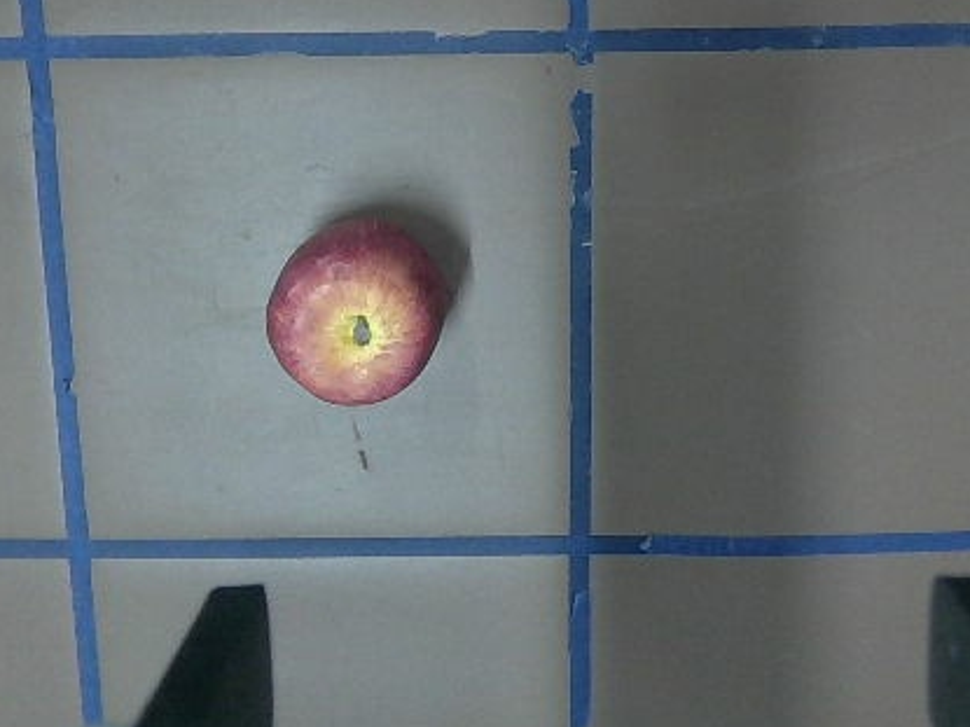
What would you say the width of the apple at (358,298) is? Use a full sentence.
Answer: The physical width of the apple at (358,298) comes out to 7.4cm.
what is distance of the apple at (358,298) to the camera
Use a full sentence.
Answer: Seen from the camera, the apple at (358,298) lies at a depth of 43.1cm.
